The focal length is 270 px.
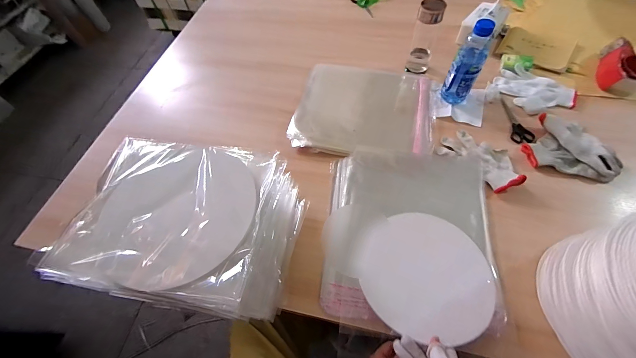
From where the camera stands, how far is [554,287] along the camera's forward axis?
0.459m

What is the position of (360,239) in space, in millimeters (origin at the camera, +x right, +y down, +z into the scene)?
(88, 124, 559)

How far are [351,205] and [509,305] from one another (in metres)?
0.332

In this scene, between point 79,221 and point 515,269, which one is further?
point 515,269

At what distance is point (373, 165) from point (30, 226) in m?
0.801

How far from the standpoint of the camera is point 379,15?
99.8 centimetres

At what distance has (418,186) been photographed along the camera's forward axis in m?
0.611

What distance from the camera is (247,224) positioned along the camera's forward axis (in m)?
0.400

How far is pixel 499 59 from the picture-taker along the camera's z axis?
0.809m

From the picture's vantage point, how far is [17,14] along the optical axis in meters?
1.823

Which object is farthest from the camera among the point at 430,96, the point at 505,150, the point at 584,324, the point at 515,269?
the point at 430,96

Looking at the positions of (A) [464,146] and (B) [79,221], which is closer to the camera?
(B) [79,221]

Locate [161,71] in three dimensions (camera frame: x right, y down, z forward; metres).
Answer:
(-0.499, -0.342, 0.862)

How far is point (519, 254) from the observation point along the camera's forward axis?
516mm

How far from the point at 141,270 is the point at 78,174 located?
49.0 cm

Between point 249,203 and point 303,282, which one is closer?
point 249,203

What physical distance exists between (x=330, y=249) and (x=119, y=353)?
3.846 feet

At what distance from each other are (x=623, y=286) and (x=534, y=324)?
160 mm

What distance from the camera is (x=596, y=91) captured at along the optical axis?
714 millimetres

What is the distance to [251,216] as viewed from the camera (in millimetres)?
407

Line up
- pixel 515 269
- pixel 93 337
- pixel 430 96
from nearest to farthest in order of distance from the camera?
pixel 515 269, pixel 430 96, pixel 93 337

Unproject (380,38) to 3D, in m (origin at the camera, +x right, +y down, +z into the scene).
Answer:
(0.235, -0.526, 1.014)

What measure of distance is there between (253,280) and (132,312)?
1112mm
